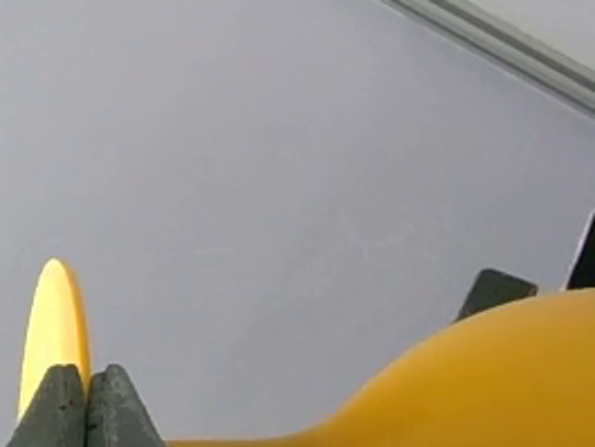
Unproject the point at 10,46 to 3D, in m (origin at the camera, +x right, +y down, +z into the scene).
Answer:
(-0.291, -0.181, 0.957)

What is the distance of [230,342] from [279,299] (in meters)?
0.065

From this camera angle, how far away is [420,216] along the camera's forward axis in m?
1.011

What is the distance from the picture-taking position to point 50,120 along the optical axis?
951 mm

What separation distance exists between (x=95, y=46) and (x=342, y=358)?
0.397 metres

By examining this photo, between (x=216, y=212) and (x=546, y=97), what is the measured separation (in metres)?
0.361

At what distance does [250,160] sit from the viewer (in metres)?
0.986

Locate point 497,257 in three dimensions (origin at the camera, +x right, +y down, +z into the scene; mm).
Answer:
(191, 35, 1020)

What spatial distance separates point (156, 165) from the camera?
37.97 inches

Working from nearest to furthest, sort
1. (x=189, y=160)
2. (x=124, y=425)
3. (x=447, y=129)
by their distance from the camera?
(x=124, y=425), (x=189, y=160), (x=447, y=129)

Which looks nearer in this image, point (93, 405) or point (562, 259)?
point (93, 405)

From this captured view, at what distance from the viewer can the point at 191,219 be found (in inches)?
37.82

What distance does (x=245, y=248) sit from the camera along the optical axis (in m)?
0.967

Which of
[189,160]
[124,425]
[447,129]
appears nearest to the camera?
[124,425]

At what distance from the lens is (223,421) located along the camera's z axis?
92.7cm

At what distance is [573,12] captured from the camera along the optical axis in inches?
38.87

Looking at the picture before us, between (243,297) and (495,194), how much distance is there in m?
0.276

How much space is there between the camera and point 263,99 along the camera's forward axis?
1.002 metres

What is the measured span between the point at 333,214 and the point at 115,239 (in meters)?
0.218

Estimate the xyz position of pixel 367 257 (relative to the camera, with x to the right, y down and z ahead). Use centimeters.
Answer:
(6.4, 3.4, 99.1)

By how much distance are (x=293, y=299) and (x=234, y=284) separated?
0.194 feet

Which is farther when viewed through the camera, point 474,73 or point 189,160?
point 474,73
